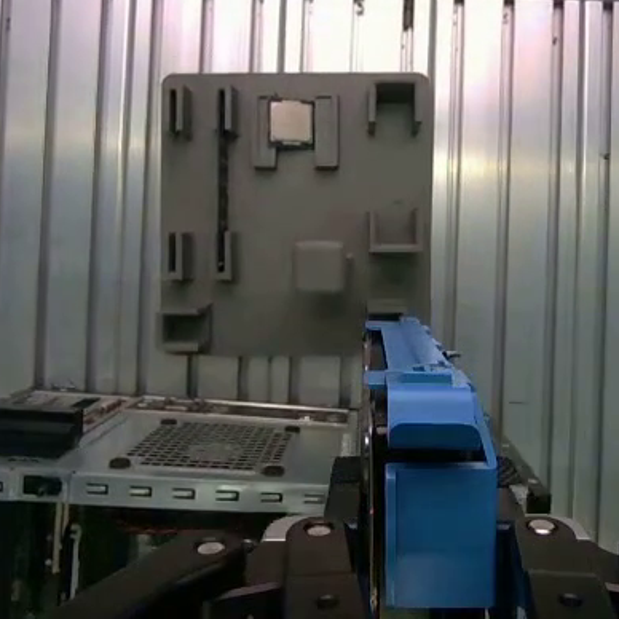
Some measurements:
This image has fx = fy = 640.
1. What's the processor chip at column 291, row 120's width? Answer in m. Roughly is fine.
around 0.03 m
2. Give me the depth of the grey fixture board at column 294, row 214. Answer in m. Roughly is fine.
around 0.49 m
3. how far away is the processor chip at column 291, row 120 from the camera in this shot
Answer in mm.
around 482 mm
